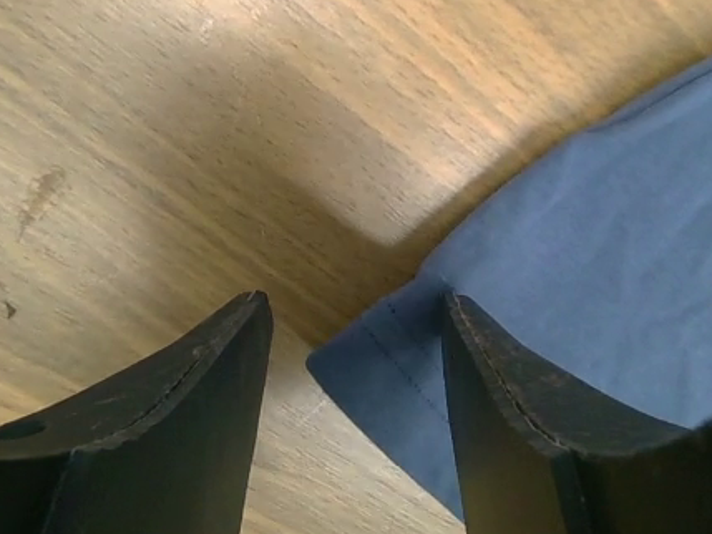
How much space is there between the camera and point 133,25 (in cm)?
13.5

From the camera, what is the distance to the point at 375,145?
0.15 metres

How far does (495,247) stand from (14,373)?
0.379 ft

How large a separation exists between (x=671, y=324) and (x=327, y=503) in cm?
10.5

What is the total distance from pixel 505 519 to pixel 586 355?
0.10 metres

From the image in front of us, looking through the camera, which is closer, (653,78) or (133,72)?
(133,72)

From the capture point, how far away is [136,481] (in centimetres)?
7.2

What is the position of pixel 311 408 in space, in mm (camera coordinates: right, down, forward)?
(-11, 35, 165)

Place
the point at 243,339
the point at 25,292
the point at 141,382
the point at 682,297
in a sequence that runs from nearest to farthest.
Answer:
the point at 141,382 → the point at 243,339 → the point at 25,292 → the point at 682,297

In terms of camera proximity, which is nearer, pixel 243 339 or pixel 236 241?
pixel 243 339

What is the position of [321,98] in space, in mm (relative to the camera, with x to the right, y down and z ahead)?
(-8, -38, 145)

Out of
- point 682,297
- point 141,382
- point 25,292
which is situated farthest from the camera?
point 682,297

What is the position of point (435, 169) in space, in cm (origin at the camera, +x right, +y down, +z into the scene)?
(1.9, -2.3, 15.4)

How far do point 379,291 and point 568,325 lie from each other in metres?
0.05

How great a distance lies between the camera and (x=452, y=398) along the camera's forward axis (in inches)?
5.28

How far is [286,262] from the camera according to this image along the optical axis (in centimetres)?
15.4

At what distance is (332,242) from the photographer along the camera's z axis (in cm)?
15.4

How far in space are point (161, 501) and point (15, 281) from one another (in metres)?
0.09

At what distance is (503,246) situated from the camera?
6.27 inches

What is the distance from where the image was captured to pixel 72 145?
13.9 centimetres

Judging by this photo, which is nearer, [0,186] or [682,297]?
[0,186]

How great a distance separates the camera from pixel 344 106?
0.15 m

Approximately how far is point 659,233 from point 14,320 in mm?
159
